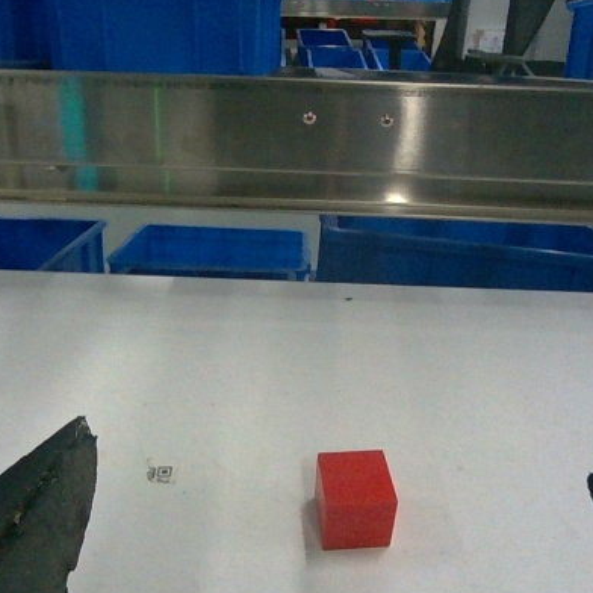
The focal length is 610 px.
distance from camera to the red magnetic block? Roughly is fine. Spell it out. -> Twenty-nine centimetres
How much jaw opening does the red magnetic block require? Roughly is fine. Spell it out. -> Four centimetres
